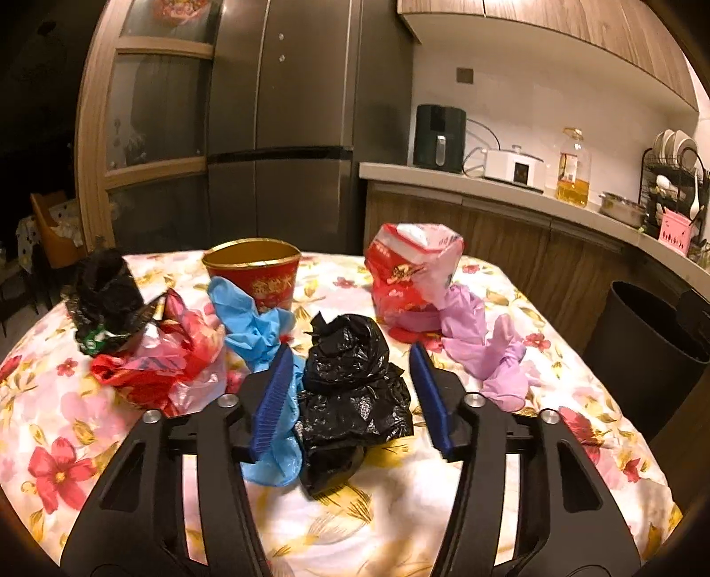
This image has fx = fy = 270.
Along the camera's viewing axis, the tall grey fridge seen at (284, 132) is 77.1 centimeters out.
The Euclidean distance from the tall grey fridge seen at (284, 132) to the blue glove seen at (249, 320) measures 80.4 centimeters.
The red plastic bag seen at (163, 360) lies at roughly 11.8 centimeters from the camera.
